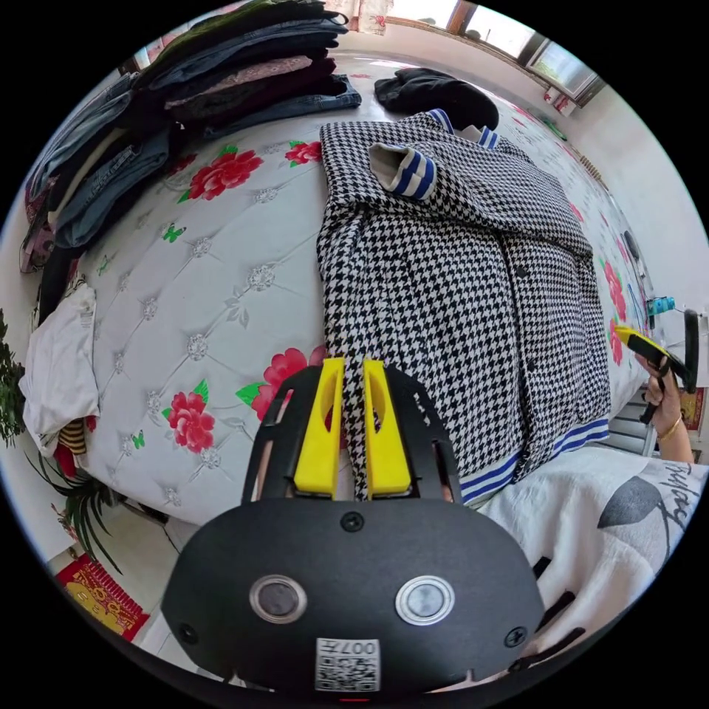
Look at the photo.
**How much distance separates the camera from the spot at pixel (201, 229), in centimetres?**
29.2 cm

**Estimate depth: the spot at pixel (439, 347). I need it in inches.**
11.1 in

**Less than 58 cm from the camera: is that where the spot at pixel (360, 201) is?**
yes

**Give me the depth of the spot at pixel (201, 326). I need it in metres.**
0.288 m

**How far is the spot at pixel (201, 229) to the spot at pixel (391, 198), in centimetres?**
36.4 cm

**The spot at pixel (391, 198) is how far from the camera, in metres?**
0.265 m

